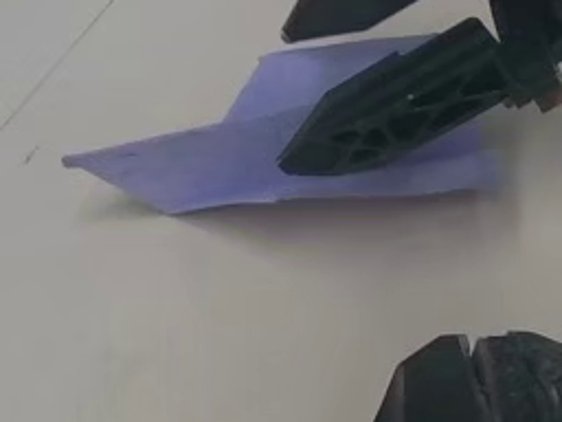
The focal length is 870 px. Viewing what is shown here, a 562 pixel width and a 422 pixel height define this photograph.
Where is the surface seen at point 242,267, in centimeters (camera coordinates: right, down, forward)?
(-1.2, 1.9, 29.8)

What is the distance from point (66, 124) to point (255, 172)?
0.388 ft

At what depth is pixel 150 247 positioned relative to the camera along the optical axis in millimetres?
317

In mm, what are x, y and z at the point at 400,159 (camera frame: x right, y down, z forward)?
(41, -17, 297)

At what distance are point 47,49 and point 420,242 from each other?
237mm

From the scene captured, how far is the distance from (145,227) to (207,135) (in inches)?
1.66

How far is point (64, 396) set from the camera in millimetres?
275

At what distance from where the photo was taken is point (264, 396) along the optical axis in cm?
25.5

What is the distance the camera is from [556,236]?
274mm

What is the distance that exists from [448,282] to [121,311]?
0.357 ft

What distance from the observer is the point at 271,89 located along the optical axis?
1.078 ft

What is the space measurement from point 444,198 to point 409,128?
0.127ft

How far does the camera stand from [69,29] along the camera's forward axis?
0.454 m

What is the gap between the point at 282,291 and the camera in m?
0.284

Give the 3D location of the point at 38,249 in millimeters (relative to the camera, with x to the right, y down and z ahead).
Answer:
(-86, 15, 329)

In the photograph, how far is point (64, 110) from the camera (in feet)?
1.294

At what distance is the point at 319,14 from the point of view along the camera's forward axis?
0.980ft
